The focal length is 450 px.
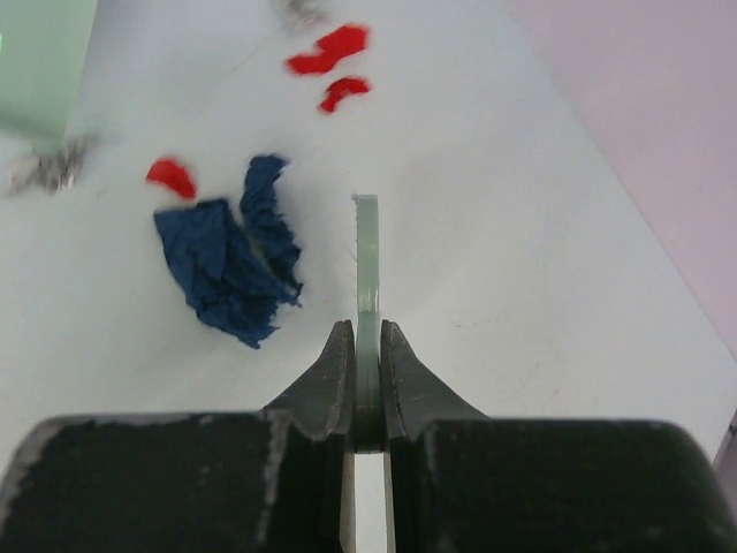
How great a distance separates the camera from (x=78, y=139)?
304mm

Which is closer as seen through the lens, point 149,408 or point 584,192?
point 149,408

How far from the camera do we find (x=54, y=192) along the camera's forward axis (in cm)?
29.3

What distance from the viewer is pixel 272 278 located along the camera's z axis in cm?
33.6

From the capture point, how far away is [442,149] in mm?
434

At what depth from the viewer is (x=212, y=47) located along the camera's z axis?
1.158ft

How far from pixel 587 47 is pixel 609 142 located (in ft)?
0.357

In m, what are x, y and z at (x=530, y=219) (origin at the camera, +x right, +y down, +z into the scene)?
(0.163, -0.062, 0.468)

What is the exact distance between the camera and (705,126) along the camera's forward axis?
1.457ft

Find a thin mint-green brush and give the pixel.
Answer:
(366, 255)

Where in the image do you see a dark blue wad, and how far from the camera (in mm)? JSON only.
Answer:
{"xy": [225, 271], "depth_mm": 324}

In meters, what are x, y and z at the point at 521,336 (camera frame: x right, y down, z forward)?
(0.144, 0.056, 0.440)

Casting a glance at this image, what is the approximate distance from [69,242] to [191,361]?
0.111 meters

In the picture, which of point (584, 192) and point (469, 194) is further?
point (584, 192)

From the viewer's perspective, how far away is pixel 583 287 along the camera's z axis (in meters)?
0.486

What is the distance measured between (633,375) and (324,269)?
0.375 meters

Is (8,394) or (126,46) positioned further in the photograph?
(126,46)

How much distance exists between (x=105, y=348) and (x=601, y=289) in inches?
18.78

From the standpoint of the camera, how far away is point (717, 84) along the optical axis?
16.38 inches
